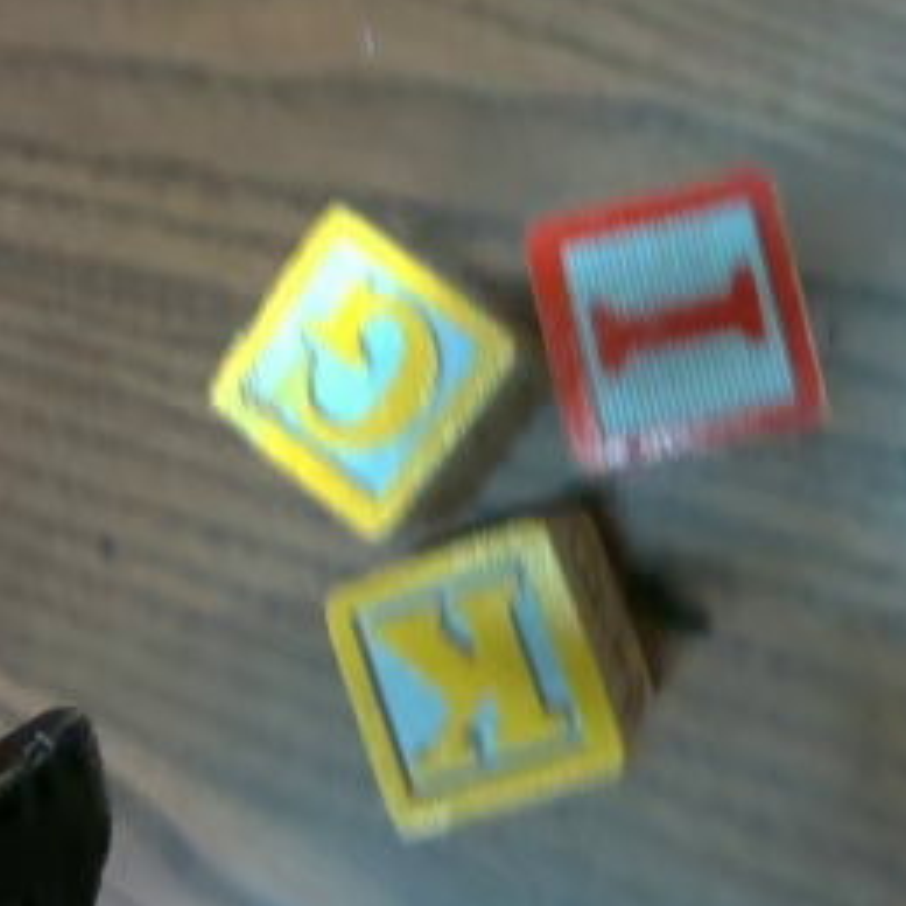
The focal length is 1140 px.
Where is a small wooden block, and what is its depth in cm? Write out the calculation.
Location: (487, 641)
Edges: (452, 545), (538, 800)
Apparent size = sqrt((538 - 452)^2 + (800 - 545)^2) = 269 px
Physical size: about 3.1 cm
Depth = focal length * physical size / apparent size = 1140 * 3.1 / 269 = 13.1 cm
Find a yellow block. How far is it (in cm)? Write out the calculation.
Location: (369, 362)
Edges: (287, 469), (432, 276)
Apparent size = sqrt((432 - 287)^2 + (469 - 276)^2) = 241 px
Physical size: about 2.9 cm
Depth = focal length * physical size / apparent size = 1140 * 2.9 / 241 = 13.7 cm
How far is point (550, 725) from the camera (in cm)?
12.9
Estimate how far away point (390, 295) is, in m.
0.137
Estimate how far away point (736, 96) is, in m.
0.160
